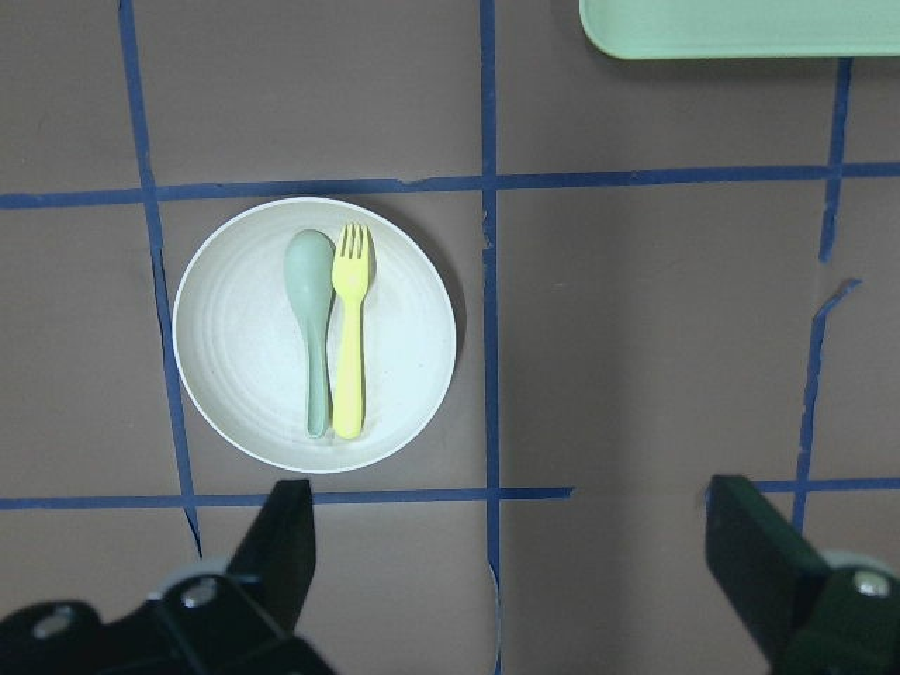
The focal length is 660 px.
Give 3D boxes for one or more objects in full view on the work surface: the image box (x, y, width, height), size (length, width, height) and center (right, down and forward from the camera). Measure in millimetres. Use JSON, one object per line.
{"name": "white plate", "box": [173, 197, 283, 275], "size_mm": [194, 192, 23], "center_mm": [-95, 1, 476]}

